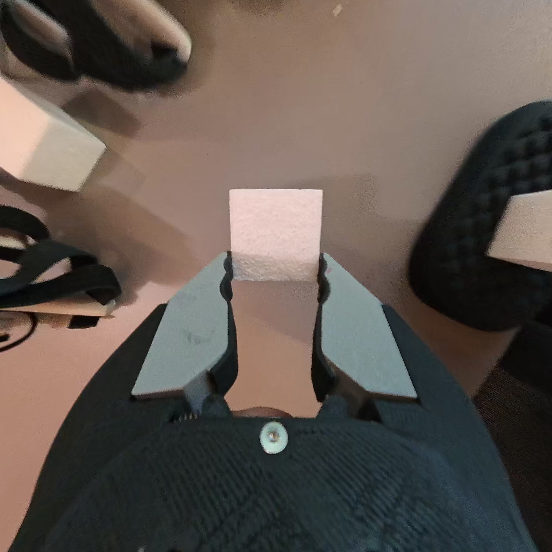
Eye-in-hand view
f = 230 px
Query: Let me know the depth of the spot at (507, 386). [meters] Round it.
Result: About 0.23 meters.
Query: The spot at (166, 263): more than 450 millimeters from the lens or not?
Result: No
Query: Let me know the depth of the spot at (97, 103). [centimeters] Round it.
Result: It's 19 centimeters away.
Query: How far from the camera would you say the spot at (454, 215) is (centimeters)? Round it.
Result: Looks like 19 centimeters.
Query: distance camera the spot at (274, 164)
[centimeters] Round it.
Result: That's 20 centimeters.
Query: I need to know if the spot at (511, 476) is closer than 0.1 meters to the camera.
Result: No
